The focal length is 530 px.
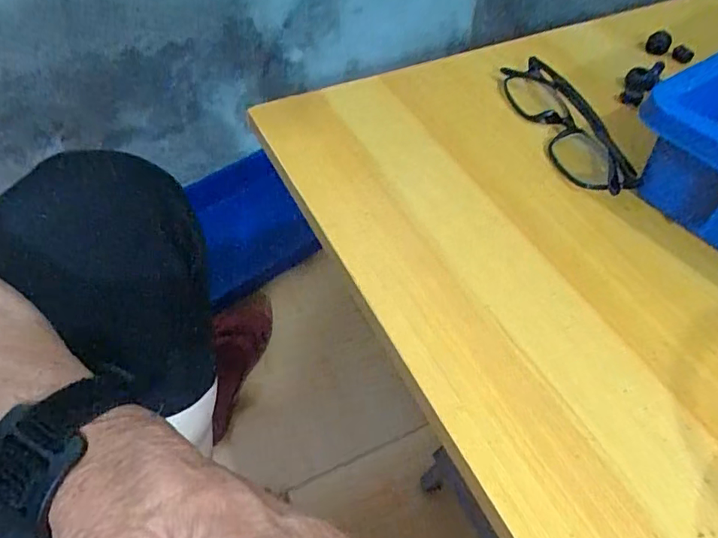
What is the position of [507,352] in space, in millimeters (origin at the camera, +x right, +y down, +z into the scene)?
(69, 39, 251)

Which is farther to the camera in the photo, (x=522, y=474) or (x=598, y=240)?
(x=598, y=240)

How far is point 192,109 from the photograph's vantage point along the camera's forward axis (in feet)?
3.205

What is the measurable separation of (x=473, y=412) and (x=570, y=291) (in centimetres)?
8.9

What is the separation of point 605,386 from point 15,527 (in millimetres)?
241

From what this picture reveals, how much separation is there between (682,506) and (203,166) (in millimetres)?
1024

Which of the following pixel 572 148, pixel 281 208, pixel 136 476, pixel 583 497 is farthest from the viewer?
pixel 281 208

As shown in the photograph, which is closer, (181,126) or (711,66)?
(711,66)

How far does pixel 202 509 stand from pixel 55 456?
6.4 centimetres

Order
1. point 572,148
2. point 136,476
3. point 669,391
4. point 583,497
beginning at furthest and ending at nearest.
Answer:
point 572,148
point 669,391
point 583,497
point 136,476

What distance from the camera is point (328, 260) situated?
3.050 ft

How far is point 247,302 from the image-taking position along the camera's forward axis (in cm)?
92.0

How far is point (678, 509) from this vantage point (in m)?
0.207

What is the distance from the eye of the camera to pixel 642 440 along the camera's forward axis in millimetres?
223

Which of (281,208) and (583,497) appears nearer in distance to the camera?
(583,497)

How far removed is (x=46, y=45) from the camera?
849 millimetres

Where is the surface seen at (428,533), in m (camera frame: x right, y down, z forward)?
(0.088, 0.333, 0.673)

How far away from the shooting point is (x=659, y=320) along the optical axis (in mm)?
261

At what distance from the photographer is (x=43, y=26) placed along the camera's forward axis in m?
0.830

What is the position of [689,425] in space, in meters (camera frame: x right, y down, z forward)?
(0.142, 0.067, 0.229)

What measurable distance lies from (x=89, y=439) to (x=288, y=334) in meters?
0.699

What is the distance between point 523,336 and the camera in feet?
0.841
